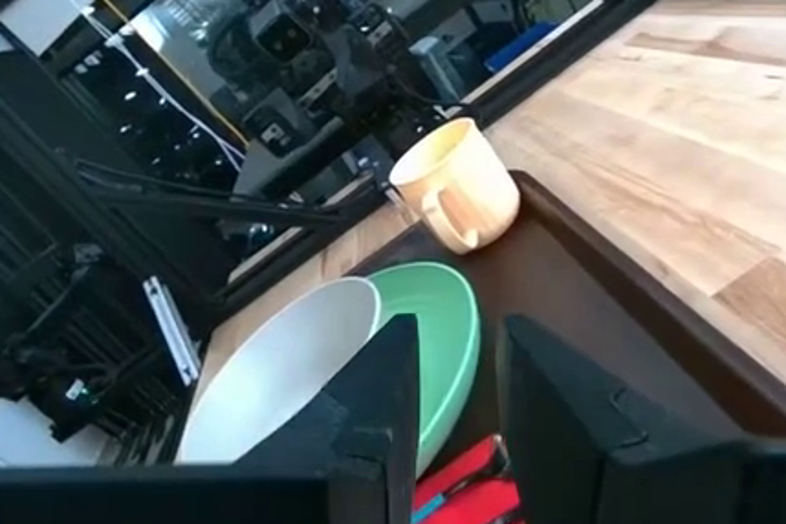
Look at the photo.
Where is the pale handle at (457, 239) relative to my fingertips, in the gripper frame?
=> Right by 1.4 inches; down by 4.4 inches; forward by 13.2 inches
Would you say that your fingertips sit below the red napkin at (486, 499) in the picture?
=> No
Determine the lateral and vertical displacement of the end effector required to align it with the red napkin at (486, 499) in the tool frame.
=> Right by 1.3 inches; down by 6.9 inches
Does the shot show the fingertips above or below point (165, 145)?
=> Below
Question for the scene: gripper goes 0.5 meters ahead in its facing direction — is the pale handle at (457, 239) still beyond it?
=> No
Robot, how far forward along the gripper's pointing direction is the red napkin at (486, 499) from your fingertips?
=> 5.4 inches
